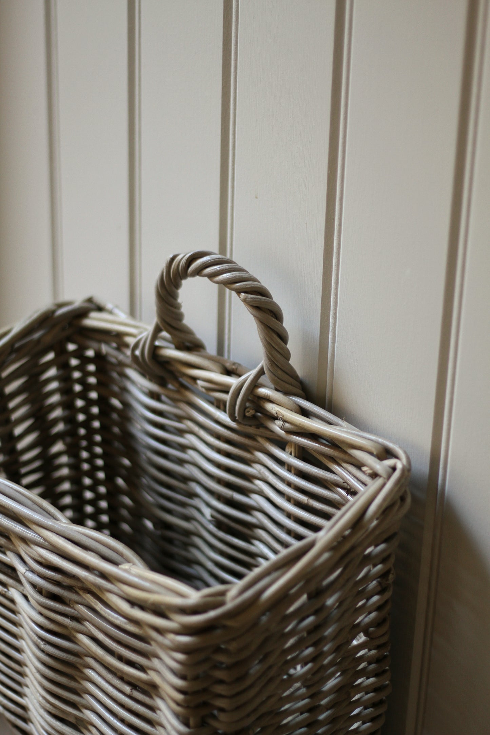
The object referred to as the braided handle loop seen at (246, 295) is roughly 5.1 inches long.
